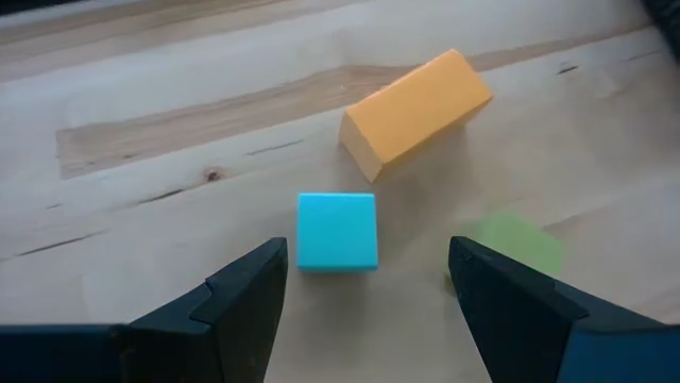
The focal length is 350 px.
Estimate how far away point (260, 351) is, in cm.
8.0
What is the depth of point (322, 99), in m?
0.173
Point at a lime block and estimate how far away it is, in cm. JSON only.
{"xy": [519, 244], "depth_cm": 13.5}
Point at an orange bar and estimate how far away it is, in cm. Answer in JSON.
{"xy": [418, 110], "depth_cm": 14.6}
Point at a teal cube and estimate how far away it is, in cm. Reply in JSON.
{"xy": [337, 230], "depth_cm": 13.2}
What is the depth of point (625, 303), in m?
0.161
